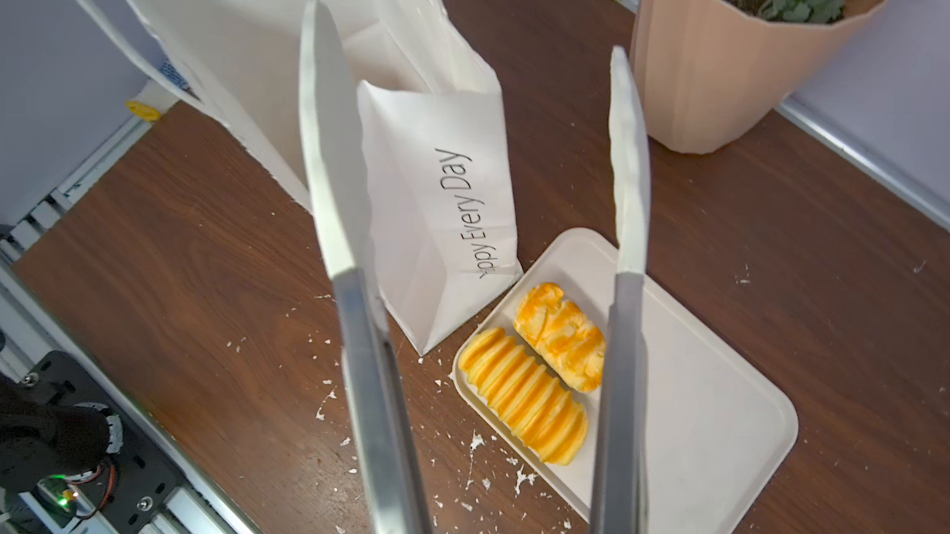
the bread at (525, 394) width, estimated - 60 millimeters
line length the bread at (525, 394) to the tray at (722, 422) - 226 millimeters
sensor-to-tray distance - 444 millimeters
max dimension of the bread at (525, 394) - 139 millimeters
